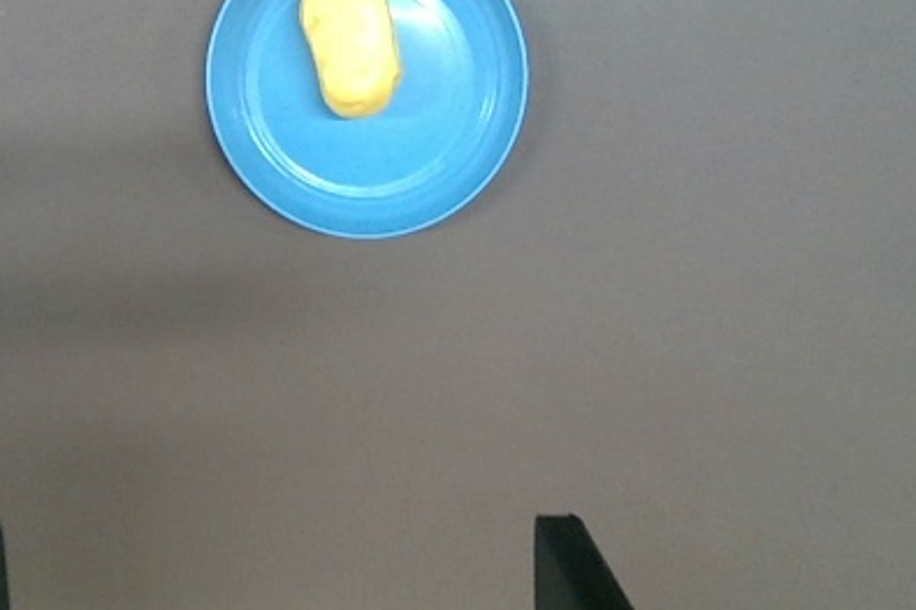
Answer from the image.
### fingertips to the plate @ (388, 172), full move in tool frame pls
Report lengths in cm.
Right by 5.2 cm / up by 3.2 cm / forward by 42.2 cm

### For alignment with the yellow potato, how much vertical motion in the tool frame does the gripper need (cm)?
Up by 13.2 cm

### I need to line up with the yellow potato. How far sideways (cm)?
Right by 2.1 cm

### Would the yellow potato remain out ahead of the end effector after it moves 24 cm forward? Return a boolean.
True

